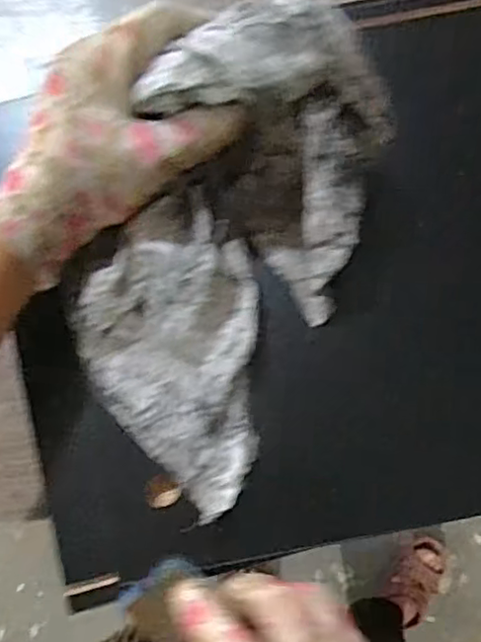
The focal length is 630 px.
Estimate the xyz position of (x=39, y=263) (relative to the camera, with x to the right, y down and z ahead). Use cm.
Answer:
(-9.2, -2.5, 29.4)

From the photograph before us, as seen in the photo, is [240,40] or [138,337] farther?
[138,337]

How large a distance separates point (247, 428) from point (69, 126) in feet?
0.516

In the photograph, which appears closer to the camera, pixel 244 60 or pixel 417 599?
pixel 244 60

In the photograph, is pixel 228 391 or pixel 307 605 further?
pixel 228 391

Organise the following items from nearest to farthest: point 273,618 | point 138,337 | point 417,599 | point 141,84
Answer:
point 273,618 → point 141,84 → point 138,337 → point 417,599

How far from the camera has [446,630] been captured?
45.24 inches

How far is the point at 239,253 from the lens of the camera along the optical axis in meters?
0.319

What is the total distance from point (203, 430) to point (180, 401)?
2.0 cm

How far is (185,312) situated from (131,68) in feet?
0.360

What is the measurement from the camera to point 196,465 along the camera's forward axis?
30.0 cm

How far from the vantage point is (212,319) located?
31.6 cm

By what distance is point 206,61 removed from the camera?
280 mm

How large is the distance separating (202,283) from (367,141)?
0.099 metres

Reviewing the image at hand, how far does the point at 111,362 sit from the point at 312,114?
153 mm

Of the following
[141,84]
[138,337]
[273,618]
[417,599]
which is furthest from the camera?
[417,599]

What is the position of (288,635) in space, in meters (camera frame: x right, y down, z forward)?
(0.020, 0.131, 0.250)

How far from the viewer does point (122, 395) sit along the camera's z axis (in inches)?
12.36

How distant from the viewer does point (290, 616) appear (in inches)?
10.02

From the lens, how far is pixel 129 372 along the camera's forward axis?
317mm

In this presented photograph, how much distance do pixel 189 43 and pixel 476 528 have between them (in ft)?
3.686

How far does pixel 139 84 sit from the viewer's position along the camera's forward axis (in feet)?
0.931

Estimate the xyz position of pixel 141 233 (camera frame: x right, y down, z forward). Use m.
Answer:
(-0.047, -0.041, 0.307)
